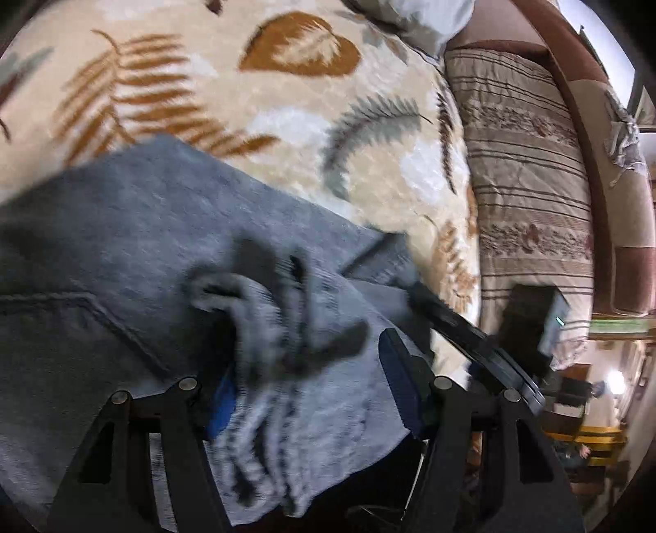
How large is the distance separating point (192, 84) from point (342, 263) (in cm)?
16.3

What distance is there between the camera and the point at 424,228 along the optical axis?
26.4 centimetres

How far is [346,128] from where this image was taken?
0.204 metres

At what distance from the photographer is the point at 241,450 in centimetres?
10.2

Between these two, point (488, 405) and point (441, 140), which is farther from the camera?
point (441, 140)

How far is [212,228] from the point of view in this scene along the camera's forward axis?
11.0 centimetres

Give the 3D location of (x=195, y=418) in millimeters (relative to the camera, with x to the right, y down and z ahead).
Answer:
(-37, 47, 61)

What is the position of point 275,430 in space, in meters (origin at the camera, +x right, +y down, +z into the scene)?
(-0.021, 0.085, 0.110)

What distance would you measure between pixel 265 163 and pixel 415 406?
0.160 meters

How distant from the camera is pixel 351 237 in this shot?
168 mm

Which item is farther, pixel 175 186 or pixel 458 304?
pixel 458 304

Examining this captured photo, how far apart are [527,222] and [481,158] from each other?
0.150 metres

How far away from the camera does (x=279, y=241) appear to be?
0.130m

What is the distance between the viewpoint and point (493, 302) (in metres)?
0.357

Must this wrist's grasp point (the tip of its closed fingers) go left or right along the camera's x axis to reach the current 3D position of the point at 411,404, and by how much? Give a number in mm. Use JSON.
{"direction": "right", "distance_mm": 33}

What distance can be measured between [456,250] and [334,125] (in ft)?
0.785

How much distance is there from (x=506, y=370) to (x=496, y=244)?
12.98 inches

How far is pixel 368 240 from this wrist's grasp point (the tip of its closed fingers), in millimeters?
82

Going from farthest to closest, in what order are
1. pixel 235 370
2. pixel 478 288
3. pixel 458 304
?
1. pixel 478 288
2. pixel 458 304
3. pixel 235 370

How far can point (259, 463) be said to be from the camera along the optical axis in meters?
0.108

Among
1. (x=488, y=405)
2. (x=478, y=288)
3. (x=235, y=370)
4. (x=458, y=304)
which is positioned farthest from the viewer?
(x=478, y=288)

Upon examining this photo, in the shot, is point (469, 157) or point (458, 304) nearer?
point (458, 304)

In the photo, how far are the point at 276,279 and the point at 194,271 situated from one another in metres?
0.040

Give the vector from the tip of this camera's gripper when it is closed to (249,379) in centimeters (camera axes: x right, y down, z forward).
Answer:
(-2.9, 1.3, -3.2)

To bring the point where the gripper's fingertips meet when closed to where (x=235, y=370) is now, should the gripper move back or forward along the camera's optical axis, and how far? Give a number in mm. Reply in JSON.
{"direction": "back", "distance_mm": 37}

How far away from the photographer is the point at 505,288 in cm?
35.0

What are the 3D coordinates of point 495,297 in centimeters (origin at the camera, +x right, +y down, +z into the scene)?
(31.3, 5.1, 35.6)
